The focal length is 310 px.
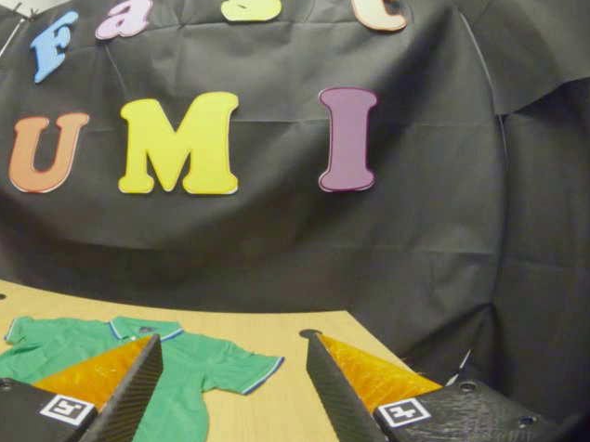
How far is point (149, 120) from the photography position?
0.72 m

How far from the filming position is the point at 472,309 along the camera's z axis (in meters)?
0.70

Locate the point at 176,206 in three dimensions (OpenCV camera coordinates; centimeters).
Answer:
(-31.2, -4.2, 73.8)

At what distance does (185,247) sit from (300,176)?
0.37 meters

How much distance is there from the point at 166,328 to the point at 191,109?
64.4cm

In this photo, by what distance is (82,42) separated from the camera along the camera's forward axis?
66.8 centimetres

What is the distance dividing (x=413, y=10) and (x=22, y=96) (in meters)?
1.43

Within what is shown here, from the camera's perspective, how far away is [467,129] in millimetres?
719

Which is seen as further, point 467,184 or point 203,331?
point 467,184

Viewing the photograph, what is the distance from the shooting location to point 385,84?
0.72 meters

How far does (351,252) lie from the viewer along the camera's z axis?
79.6cm

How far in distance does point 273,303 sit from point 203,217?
0.33m

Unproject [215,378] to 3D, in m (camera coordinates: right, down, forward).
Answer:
(-0.122, 0.308, 0.429)

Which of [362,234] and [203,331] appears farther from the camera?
[362,234]

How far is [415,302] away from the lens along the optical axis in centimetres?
74.6

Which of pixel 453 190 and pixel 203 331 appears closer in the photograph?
pixel 203 331

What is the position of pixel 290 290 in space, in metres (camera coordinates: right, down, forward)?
(-0.008, 0.217, 0.805)

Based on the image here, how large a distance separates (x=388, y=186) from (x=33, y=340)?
3.060 ft

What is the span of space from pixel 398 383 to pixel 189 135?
0.78 m

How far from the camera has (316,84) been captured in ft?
2.40

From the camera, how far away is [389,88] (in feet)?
2.38
